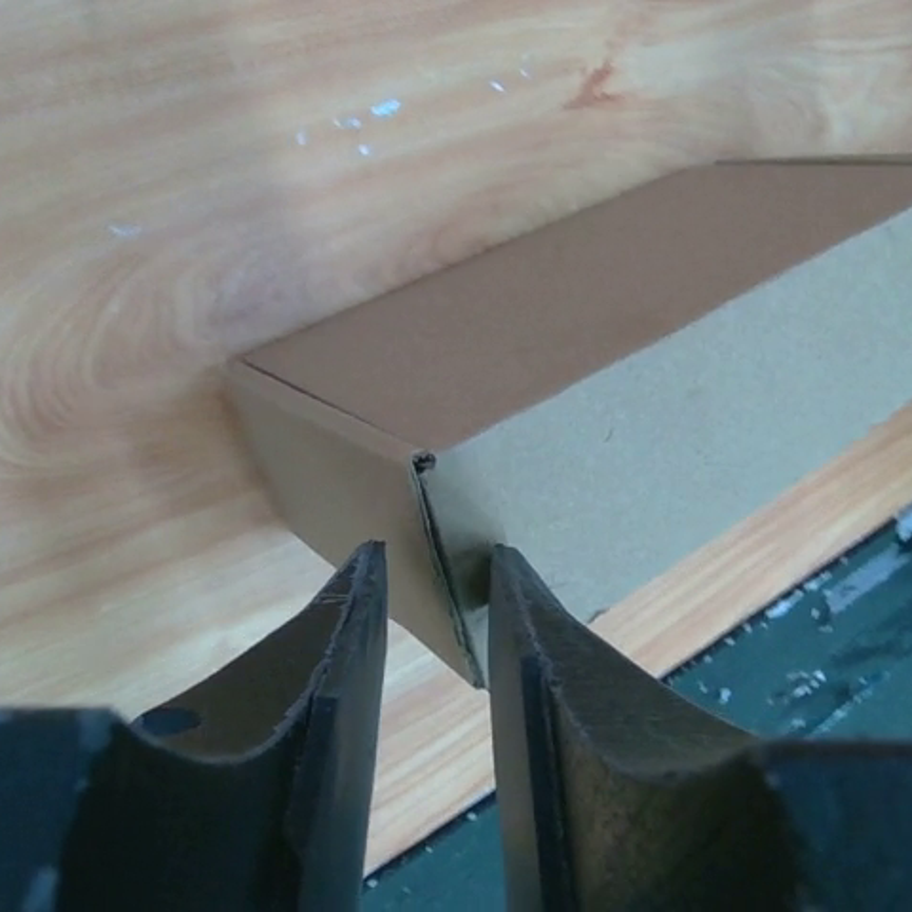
[request] Does the box at [586, 394] lie left or right of the jaws?
[reply] Confirmed: right.
[request] fingertips to the box at [586, 394], forward component along the tool axis only in m?
[reply] Around 0.024 metres forward.
